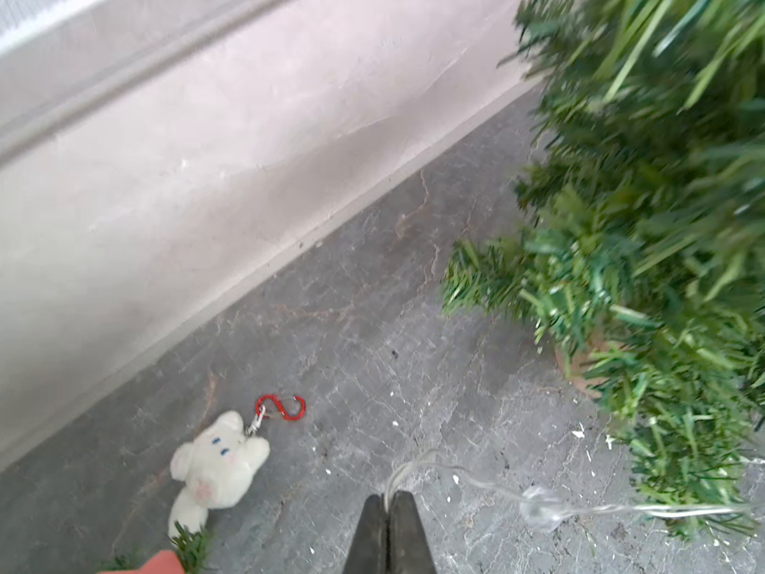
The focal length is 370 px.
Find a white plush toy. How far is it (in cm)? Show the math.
Location: (217, 464)
Edges: (184, 444), (232, 506)
Span in pixels = √((232 − 184)² + (506 − 444)²) = 78 px
Real span ≈ 6.7 cm
Depth = focal length × real span ÷ span in pixels = 370 × 6.7 ÷ 78 = 31.8 cm
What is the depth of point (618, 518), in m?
0.29
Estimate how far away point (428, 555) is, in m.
0.08
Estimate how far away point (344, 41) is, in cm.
36.3
